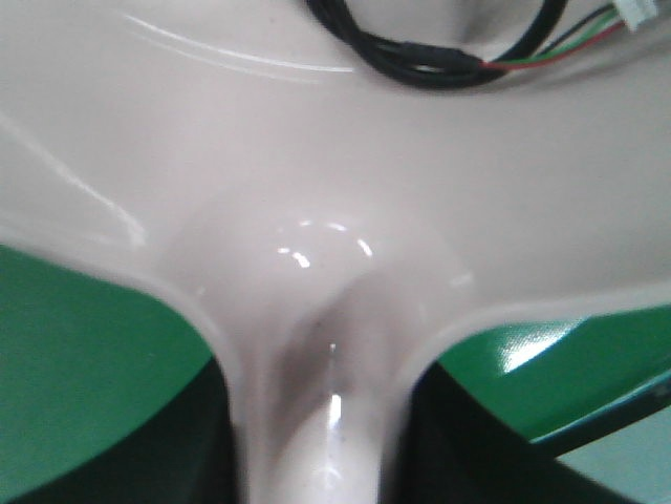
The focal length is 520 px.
<question>How distant is the spot at (322,374) from the spot at (201,272) (m)?</question>
<answer>0.040 meters</answer>
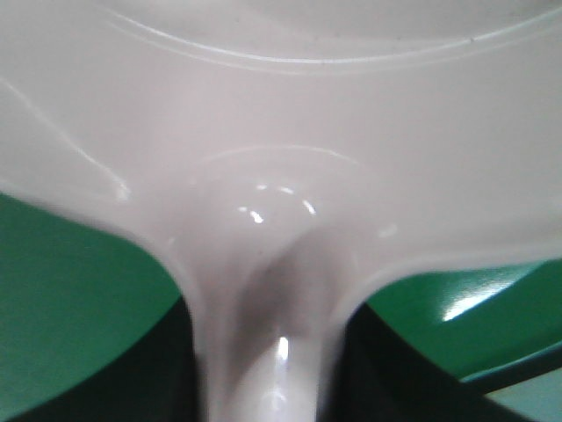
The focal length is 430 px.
<question>How distant is the spot at (113,54) from the spot at (484,155) (m)?</question>
<answer>0.102 meters</answer>
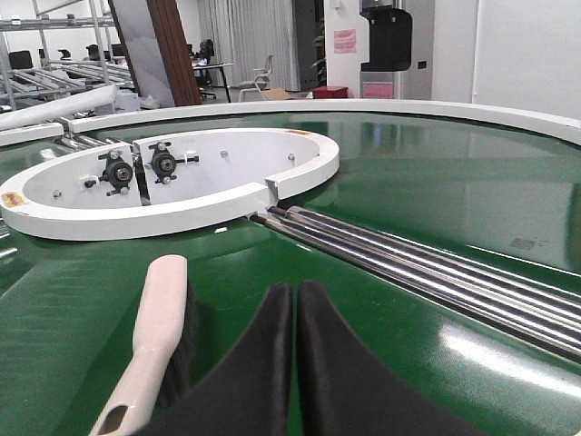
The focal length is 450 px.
<question>How distant is the spot at (54,400) from the spot at (154,13) (m)?</question>
<answer>1.850 meters</answer>
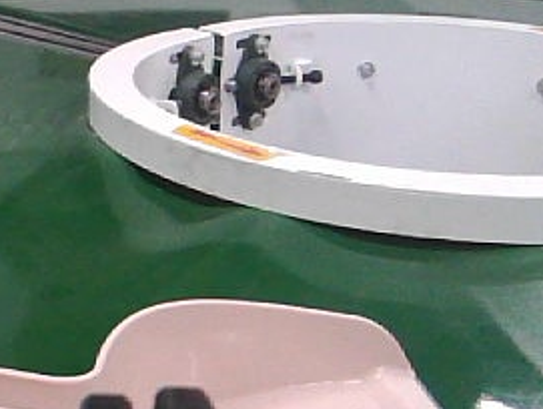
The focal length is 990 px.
<question>How distant is the spot at (421,145) from the spot at (301,163) (m)?</question>
<answer>0.565 meters</answer>
